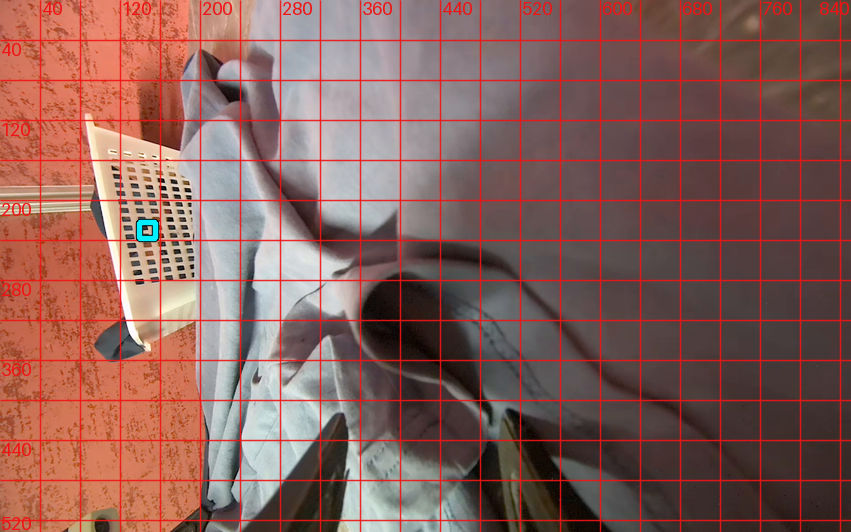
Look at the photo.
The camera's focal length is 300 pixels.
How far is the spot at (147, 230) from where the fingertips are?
44 centimetres
